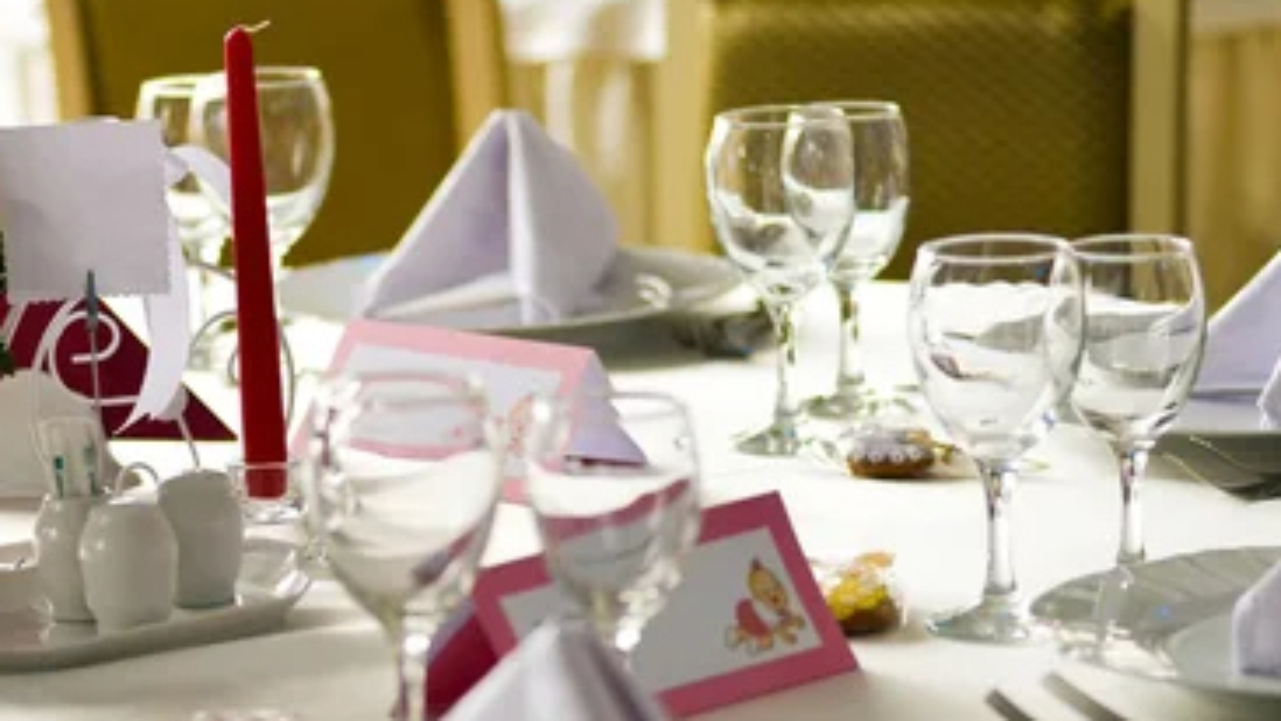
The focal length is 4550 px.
In terms of distance from the camera, does the red taper candle exceed the pink place card at pixel (694, 631)? True or false?
true
In the actual world, the red taper candle at pixel (253, 274) is how far from the small white tray at pixel (47, 642)? I need it in metres. Digits only.
0.27
From this vantage point, how far off is the small white tray? I need it in metres. Digits only.
2.03
The spot at pixel (589, 691) nearer to the lens than the spot at pixel (173, 565)? True or false?
true
Tell me the distance from the viewpoint to the spot at pixel (421, 491). I need it in metres. Digits only.
1.73
Distance of the spot at pixel (792, 442) from the lens? I need it in metres. Digits only.
2.40
Distance of the pink place card at pixel (694, 631) relative to the spot at pixel (421, 491)? I need it in metres. Digits only.
0.23
